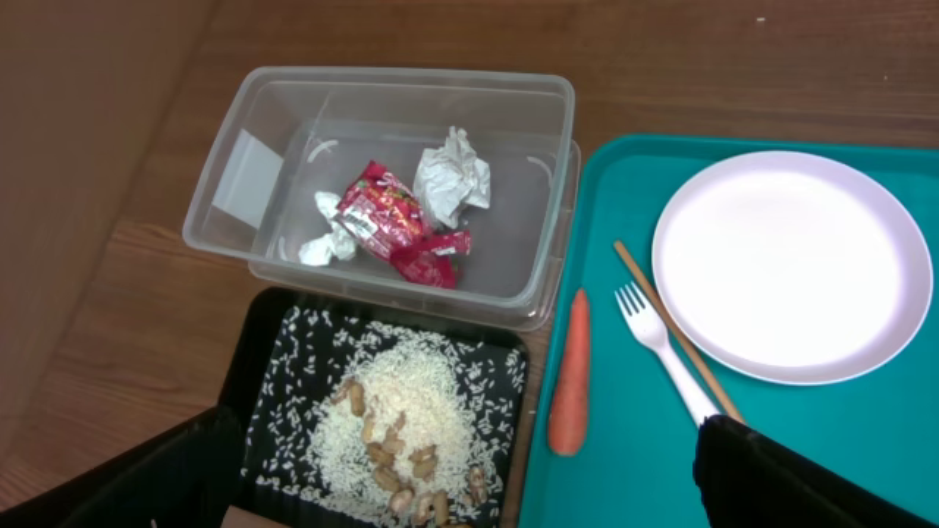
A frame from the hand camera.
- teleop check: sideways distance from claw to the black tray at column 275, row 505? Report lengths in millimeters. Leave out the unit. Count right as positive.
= -174
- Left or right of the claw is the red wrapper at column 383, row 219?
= left
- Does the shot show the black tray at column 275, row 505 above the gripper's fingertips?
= no
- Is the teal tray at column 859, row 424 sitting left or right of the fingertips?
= right
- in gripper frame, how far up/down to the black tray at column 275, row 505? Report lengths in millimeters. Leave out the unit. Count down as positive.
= 303
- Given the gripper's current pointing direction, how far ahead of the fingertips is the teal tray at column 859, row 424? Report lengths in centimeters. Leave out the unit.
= 17.9
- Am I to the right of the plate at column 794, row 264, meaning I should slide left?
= no
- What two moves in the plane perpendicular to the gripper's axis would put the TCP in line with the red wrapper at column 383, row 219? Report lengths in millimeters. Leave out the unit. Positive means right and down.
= -78, 77
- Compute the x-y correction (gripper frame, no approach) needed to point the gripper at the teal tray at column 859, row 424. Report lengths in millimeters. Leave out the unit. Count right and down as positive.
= 274, 175
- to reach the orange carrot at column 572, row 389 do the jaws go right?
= yes
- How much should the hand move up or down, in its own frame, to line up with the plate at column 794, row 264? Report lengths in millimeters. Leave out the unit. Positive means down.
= 91
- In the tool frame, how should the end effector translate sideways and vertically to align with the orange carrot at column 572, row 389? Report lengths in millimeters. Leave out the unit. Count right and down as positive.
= 79, 176
